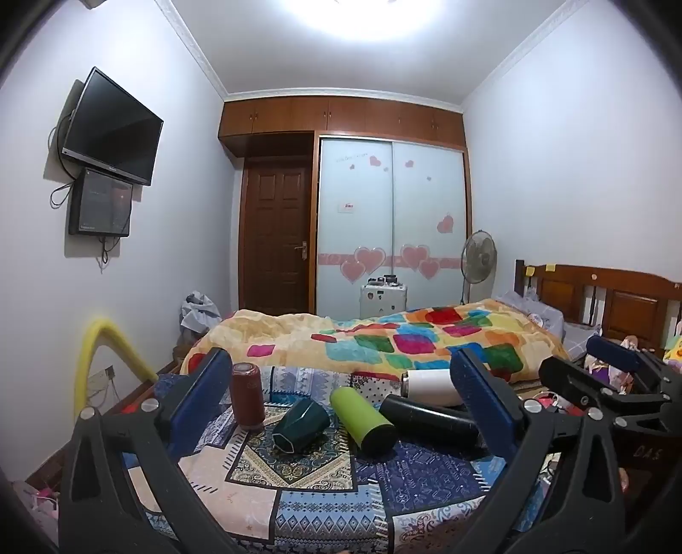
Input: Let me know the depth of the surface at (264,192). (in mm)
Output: 2879
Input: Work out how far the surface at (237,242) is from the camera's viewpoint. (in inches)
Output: 114.1
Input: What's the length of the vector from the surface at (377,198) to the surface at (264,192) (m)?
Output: 1.363
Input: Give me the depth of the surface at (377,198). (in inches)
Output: 92.5
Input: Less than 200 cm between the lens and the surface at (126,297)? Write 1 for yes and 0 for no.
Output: 1
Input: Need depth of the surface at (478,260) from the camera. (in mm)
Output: 1864
